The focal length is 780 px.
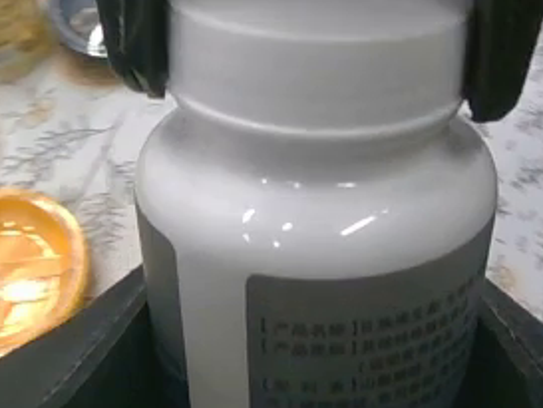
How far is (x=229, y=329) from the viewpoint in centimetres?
9.8

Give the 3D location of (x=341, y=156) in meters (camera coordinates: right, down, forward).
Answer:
(0.008, -0.005, 0.089)

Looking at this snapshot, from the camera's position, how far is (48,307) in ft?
1.03

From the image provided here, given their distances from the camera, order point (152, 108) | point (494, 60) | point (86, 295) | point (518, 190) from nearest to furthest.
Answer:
1. point (494, 60)
2. point (86, 295)
3. point (518, 190)
4. point (152, 108)

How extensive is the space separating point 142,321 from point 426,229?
0.05 m

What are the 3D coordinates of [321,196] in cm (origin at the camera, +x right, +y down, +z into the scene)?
(0.6, -0.1, 9.1)

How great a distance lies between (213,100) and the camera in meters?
0.09

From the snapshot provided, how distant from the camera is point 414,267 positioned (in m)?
0.09

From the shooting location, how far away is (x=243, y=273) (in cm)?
9.3

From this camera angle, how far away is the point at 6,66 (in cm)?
37.1

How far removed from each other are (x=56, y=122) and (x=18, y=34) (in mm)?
43

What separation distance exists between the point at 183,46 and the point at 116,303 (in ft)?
0.15

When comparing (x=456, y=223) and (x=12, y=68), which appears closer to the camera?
(x=456, y=223)

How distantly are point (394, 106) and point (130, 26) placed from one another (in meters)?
0.03

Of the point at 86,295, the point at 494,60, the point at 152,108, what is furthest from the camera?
the point at 152,108

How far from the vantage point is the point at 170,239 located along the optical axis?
0.10 m

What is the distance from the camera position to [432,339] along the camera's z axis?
0.10 m

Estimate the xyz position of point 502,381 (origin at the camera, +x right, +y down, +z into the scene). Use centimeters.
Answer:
(3.0, 2.3, 10.0)

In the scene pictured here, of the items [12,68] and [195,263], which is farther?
[12,68]

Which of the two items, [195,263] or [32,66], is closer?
[195,263]

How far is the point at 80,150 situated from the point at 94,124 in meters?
0.01

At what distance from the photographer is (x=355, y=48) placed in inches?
3.25

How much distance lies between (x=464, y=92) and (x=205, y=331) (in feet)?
0.15
